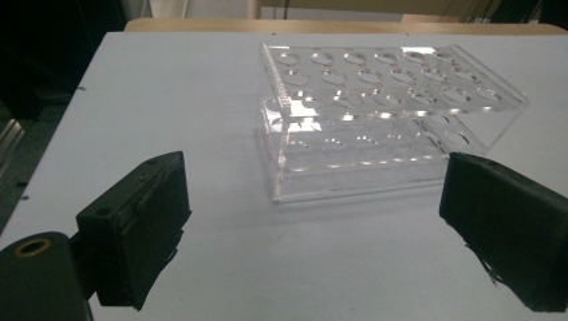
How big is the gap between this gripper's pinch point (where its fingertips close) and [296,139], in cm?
7.8

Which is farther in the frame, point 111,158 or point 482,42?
point 482,42

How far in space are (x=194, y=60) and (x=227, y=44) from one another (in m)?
0.053

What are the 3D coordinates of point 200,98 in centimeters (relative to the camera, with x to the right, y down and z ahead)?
(-7.7, -5.8, 26.9)

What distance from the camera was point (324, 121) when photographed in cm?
15.6

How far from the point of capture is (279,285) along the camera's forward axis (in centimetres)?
15.6

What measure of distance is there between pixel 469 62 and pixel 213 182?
7.96 inches

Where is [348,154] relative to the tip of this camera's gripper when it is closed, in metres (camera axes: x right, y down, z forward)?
(0.033, -0.006, 0.080)

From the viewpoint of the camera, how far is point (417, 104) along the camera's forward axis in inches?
6.64

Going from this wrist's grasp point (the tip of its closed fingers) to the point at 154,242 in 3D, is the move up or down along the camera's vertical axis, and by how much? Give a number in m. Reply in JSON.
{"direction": "down", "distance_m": 0.019}

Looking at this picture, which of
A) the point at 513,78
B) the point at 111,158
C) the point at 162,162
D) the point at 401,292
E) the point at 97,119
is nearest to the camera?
the point at 162,162

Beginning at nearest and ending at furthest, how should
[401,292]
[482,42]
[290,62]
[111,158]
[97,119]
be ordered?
[401,292], [290,62], [111,158], [97,119], [482,42]

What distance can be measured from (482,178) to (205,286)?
13.5 centimetres

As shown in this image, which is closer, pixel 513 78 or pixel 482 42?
pixel 513 78

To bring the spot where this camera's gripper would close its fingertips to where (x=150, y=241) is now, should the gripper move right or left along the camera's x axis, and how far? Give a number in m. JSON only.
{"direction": "left", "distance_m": 0.042}

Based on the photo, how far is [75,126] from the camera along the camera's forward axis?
22.8 centimetres

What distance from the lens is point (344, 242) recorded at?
17.9 cm

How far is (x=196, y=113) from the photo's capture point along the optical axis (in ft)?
0.829

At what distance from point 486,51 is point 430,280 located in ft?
1.280

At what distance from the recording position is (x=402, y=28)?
0.495 m

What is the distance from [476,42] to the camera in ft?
1.414

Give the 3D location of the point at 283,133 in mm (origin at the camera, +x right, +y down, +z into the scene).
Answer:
(0, -14, 154)

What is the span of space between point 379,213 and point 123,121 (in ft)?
0.692

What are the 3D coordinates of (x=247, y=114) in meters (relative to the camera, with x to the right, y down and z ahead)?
(-0.032, -0.041, 0.258)

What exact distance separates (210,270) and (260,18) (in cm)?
157.9

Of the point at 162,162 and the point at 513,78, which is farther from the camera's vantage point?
the point at 513,78

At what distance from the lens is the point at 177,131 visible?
234 mm
